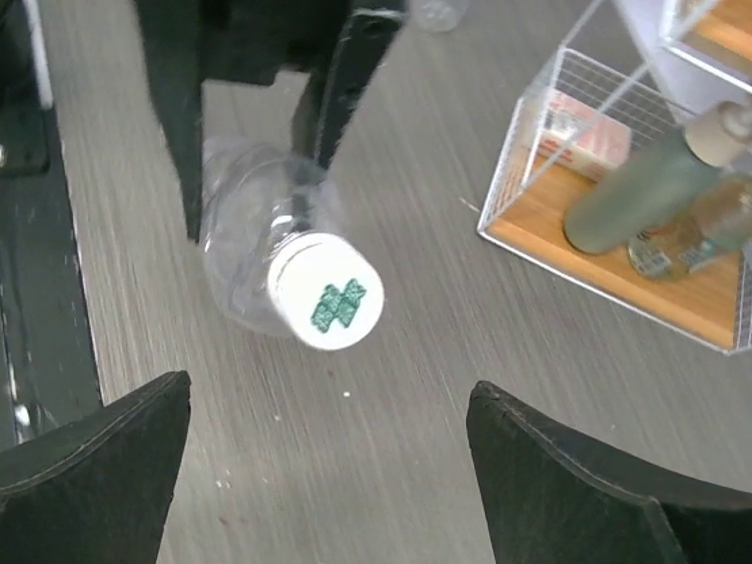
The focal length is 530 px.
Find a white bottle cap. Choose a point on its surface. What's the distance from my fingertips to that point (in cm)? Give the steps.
Where the fingertips would meet: pixel (325, 387), depth ≈ 14.9 cm
White bottle cap: pixel (720, 134), depth ≈ 39.9 cm
Forward = object depth - fingertip depth = 39.9 - 14.9 = 25.0 cm
Right of the fingertips ≈ 29.5 cm
Down from the fingertips ≈ -16.1 cm
Straight-line distance = √(forward² + right² + down²) = √(25.0² + 29.5² + (-16.1)²) = 41.9 cm
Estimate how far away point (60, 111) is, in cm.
47.3
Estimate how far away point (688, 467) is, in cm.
50.1
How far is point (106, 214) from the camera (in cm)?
45.2
